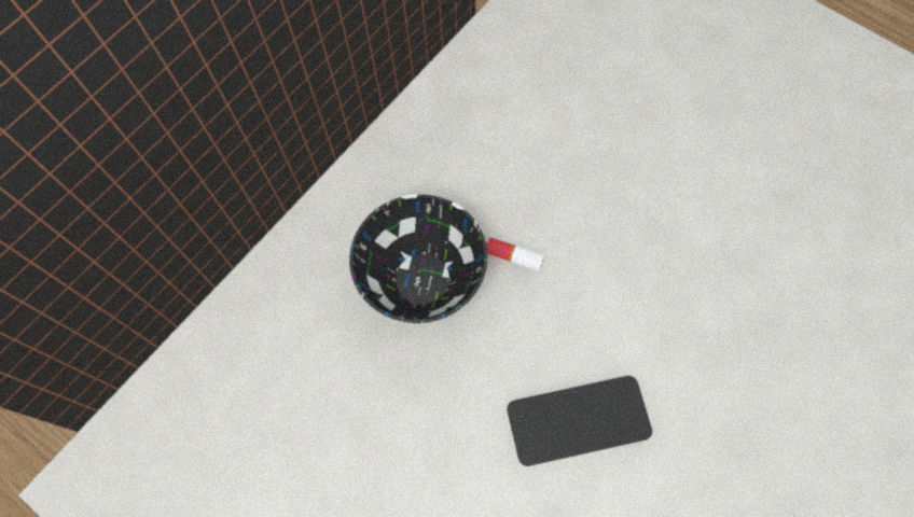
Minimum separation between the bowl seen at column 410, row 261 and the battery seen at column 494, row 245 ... 3.3 cm
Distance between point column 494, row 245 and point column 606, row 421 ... 24.4 cm
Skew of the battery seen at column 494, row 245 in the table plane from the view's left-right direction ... 20°
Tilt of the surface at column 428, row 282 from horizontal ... 0°
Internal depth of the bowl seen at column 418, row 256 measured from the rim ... 7.2 cm
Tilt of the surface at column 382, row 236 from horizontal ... 60°
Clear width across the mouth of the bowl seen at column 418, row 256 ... 14.8 cm
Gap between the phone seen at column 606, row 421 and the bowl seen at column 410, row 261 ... 12.2 cm
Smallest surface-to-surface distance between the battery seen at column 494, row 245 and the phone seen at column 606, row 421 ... 14.5 cm
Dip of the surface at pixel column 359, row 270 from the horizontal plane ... 68°
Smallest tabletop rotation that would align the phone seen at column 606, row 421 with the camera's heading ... 81°
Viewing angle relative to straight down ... 22°
